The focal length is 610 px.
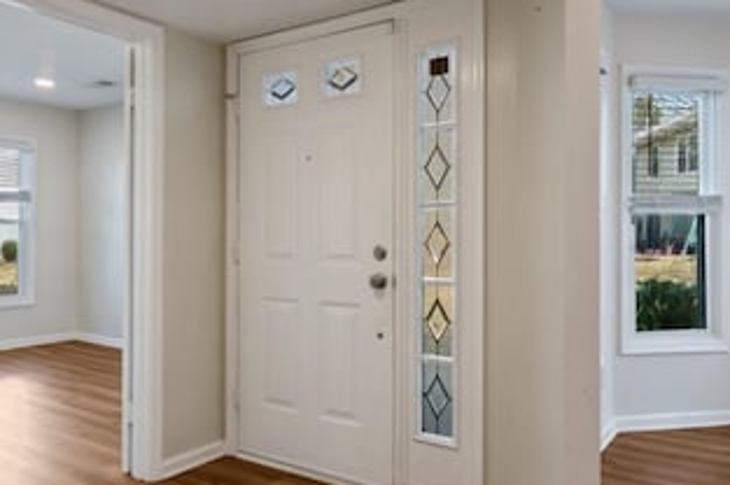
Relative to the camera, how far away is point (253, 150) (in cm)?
337

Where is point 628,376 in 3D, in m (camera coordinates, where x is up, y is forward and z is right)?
(-0.83, 4.02, 1.63)

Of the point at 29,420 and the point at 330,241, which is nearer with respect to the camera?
the point at 330,241

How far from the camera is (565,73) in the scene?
222 centimetres

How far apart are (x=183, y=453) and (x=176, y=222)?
1.23 meters

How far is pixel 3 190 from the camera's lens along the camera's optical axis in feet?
20.1

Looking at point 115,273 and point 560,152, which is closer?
point 560,152

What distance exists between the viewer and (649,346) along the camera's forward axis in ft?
13.2

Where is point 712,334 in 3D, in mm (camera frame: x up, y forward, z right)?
(-574, 4126, 2198)

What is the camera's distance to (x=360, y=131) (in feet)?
9.93

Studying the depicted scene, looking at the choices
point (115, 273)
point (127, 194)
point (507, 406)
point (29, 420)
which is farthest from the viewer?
point (115, 273)

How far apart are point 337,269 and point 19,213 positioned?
15.8 ft

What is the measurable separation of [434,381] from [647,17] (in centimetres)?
269

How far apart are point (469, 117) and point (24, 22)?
288 cm

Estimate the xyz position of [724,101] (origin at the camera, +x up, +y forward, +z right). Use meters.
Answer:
(0.92, 4.04, 2.27)

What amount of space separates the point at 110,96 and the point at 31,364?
2714mm

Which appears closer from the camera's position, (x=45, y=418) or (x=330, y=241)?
(x=330, y=241)

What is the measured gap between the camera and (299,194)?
3.22m

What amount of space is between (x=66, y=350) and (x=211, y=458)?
11.7 feet

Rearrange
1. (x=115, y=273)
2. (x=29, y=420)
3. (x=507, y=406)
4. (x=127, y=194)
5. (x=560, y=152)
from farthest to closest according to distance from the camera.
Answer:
(x=115, y=273) → (x=29, y=420) → (x=127, y=194) → (x=507, y=406) → (x=560, y=152)

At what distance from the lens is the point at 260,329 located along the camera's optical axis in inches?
133

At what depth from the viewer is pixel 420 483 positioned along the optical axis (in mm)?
2894

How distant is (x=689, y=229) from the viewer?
4131 mm
